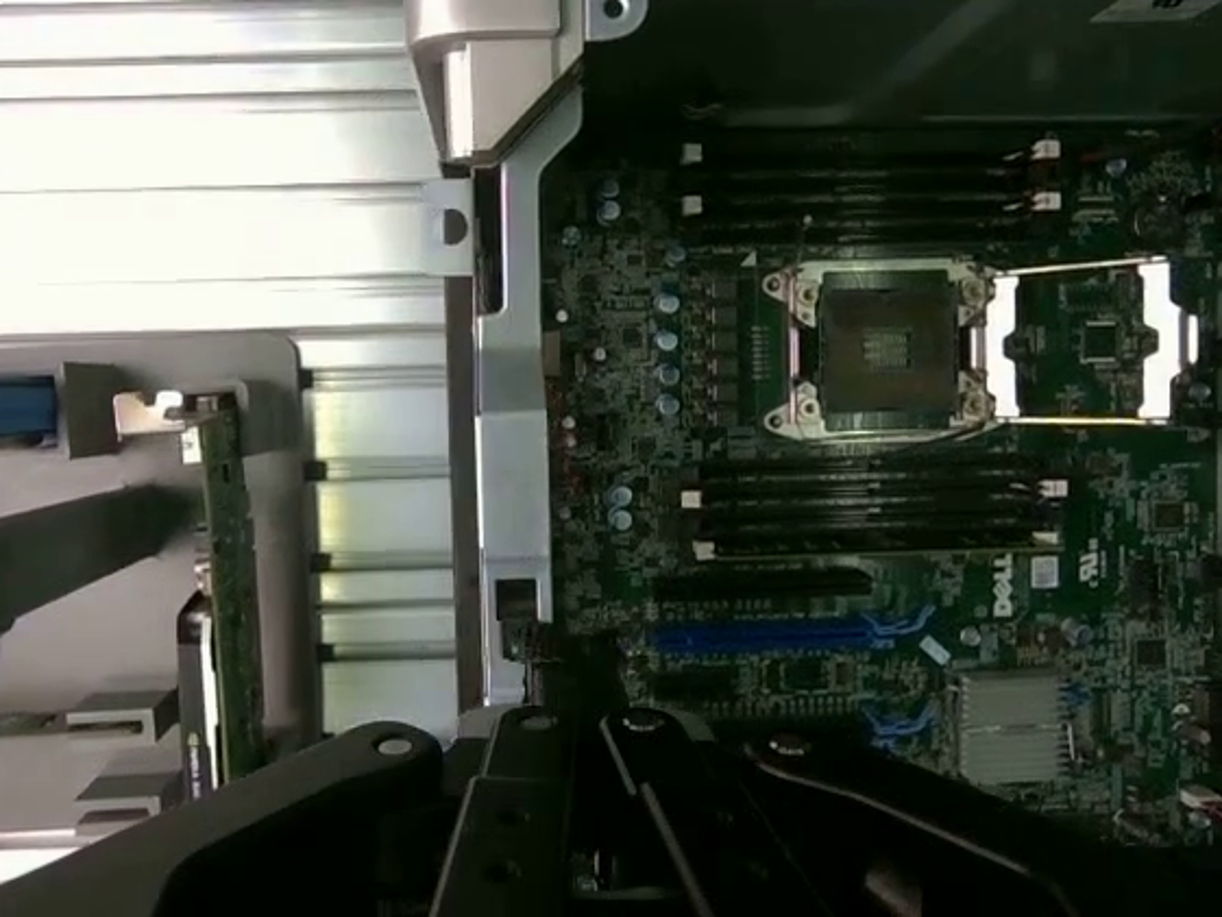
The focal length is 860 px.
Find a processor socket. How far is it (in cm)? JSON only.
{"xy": [883, 340], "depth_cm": 35.3}
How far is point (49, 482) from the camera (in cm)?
36.2
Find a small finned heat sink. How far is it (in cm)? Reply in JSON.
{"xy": [1013, 724], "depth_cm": 35.3}
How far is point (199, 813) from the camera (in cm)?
8.5
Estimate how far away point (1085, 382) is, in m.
0.357
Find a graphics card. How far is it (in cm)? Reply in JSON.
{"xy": [227, 593], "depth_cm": 30.2}
